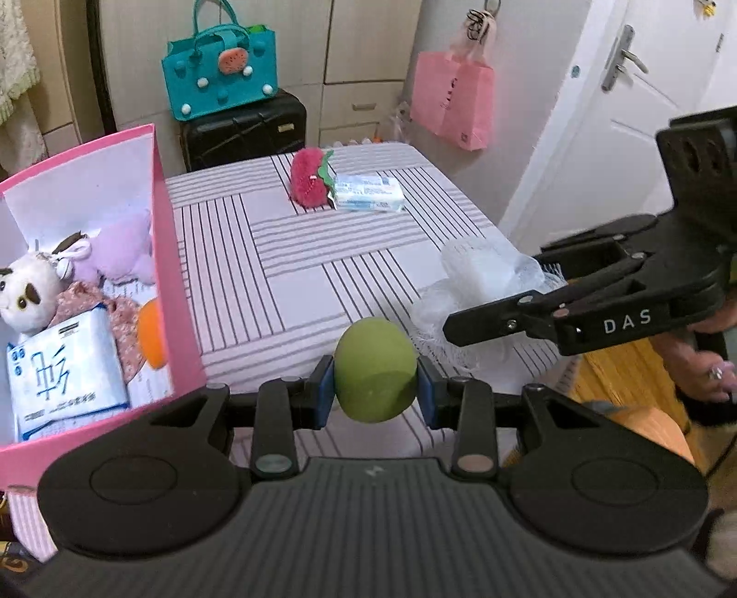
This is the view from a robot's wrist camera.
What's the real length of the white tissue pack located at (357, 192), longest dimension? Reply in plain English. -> Roughly 3.1 in.
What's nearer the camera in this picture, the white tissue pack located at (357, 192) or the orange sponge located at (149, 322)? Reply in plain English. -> That would be the orange sponge.
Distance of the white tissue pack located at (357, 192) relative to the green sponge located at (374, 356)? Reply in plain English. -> Around 10.6 in, point to point.
